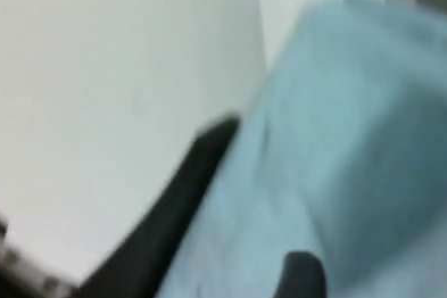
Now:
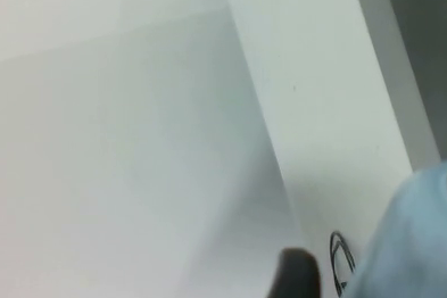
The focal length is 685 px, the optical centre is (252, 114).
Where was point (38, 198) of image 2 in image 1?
[37, 103]
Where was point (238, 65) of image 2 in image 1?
[251, 12]
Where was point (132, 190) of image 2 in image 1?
[128, 113]
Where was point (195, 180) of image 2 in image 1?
[190, 115]
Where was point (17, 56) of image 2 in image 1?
out of view
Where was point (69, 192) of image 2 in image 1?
[68, 104]
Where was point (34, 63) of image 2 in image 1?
out of view
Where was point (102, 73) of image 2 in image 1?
out of view
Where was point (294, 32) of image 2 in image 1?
out of view
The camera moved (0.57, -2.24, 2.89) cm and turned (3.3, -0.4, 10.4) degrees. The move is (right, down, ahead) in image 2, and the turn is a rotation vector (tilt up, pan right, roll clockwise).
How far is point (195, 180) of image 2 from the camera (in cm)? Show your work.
Same point in image 1: (190, 115)
Lens distortion: small
Corrected for the turn = (190, 115) rotated by (-3.3, 0.4, -10.4) degrees = (199, 165)
Parallax in y = 165 − 180 = -15 px
Pixels from centre = 165 − 114 = 51 px
Depth = (focal length × move down − pixels from centre × move ahead) / parallax = (685 × (-2.24) − 51 × 2.89) / (-15) = (-1534.4 − 147.39) / (-15) = -1681.79 / (-15) = 112.1 cm
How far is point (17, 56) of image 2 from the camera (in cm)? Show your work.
Same point in image 1: out of view, so can't triangulate
Estimated depth ≈ 109.1 cm
